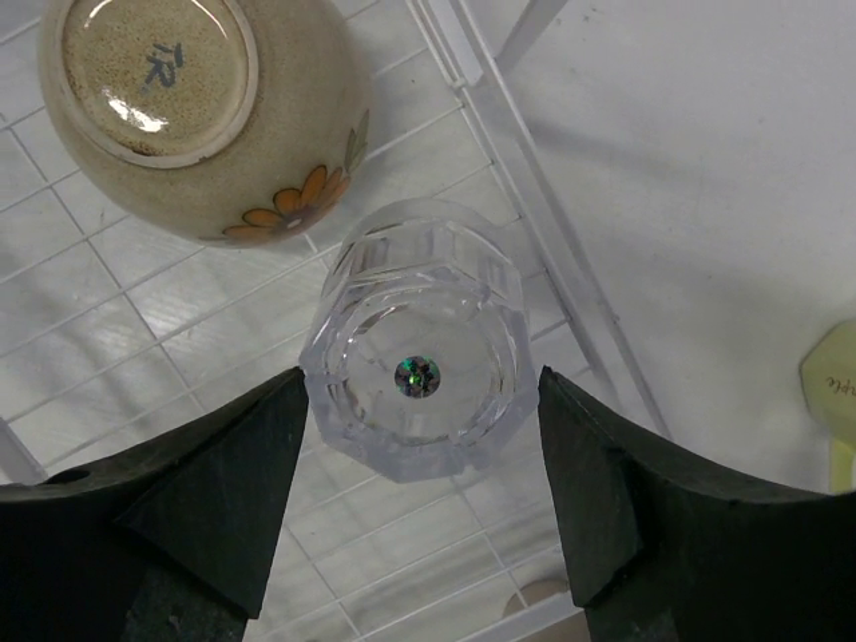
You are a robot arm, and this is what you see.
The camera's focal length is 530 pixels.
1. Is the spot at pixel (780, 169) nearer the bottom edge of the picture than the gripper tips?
No
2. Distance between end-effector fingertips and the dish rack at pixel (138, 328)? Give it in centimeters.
About 20.0 centimeters
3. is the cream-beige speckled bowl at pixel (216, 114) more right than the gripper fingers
No
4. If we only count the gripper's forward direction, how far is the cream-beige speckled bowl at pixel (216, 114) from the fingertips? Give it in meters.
About 0.062 meters
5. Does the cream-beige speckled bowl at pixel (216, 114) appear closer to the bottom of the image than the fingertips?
No
